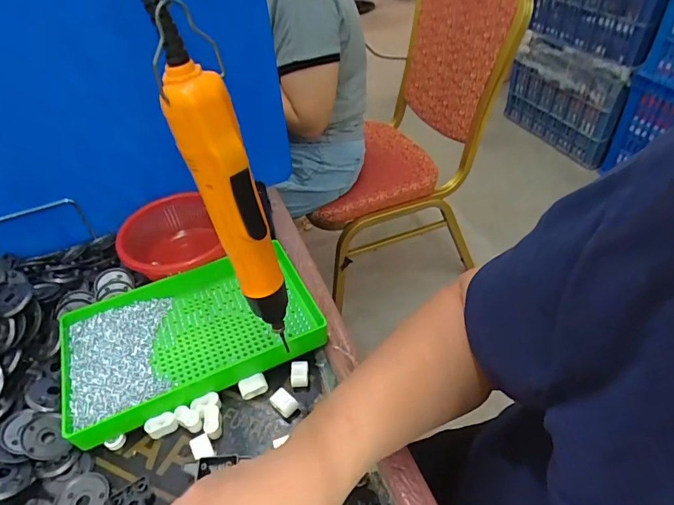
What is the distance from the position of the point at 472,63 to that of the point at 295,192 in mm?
540

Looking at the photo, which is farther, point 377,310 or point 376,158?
point 377,310

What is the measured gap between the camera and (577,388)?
23.2 centimetres

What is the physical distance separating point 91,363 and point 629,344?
0.443 m

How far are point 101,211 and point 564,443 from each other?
61.2 centimetres

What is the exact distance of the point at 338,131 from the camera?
3.259 feet

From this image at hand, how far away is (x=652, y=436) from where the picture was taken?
0.189 metres

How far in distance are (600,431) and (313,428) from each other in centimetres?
16.4

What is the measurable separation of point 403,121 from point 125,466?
1155 mm

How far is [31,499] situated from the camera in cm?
36.4

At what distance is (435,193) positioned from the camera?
3.793 feet

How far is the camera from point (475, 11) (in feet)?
3.541

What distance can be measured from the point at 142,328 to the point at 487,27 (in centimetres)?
101.2

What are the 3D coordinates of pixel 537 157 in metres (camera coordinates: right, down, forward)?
(0.788, -0.373, 1.727)

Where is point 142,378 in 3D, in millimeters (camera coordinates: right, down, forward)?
(-187, 122, 424)

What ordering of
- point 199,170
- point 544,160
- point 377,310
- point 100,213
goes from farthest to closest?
point 544,160, point 377,310, point 100,213, point 199,170

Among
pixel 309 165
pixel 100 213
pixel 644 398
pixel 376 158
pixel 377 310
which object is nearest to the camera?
pixel 644 398

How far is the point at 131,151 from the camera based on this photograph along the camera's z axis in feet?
1.743

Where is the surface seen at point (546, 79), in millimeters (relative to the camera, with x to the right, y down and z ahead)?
(868, -714, 1820)

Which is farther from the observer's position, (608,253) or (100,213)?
(100,213)

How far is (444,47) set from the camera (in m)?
1.165

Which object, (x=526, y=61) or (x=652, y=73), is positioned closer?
(x=652, y=73)

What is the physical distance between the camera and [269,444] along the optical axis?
1.278 feet
